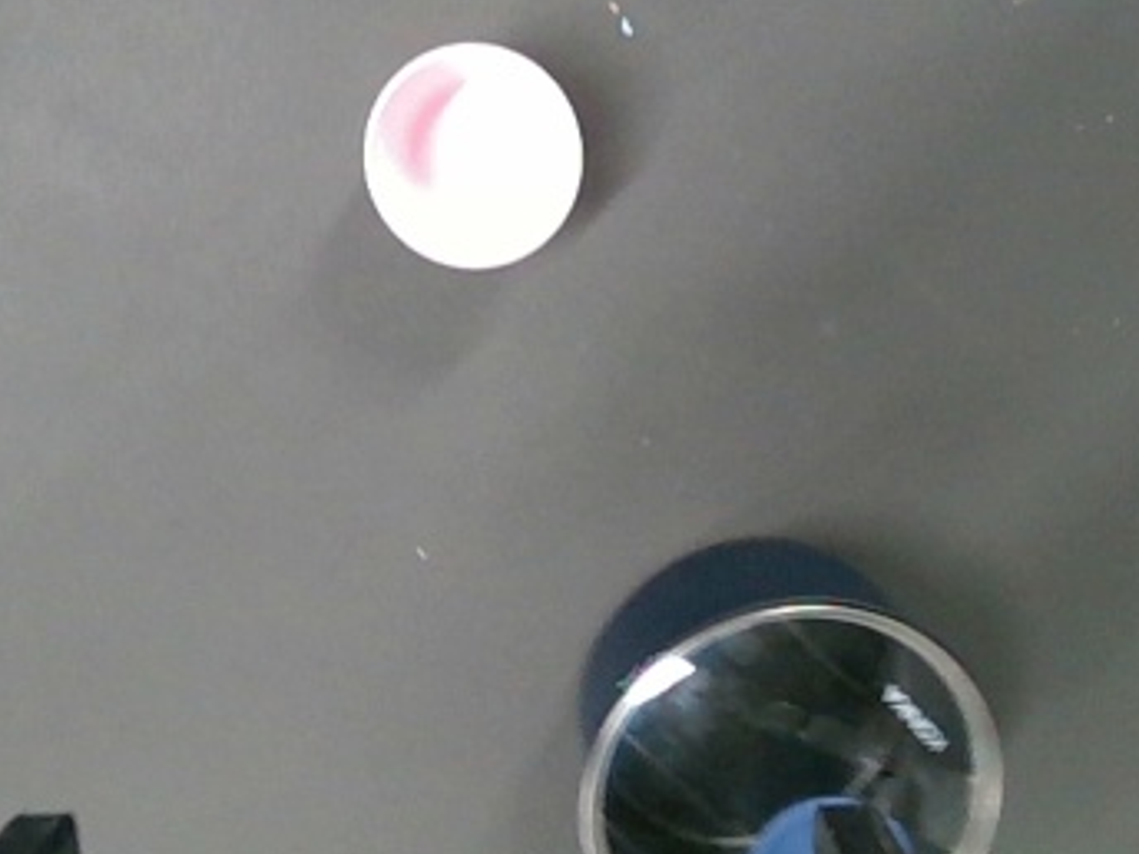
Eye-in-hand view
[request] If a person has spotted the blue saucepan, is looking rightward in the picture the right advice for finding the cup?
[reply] no
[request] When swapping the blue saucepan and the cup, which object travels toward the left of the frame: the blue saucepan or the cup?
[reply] the blue saucepan
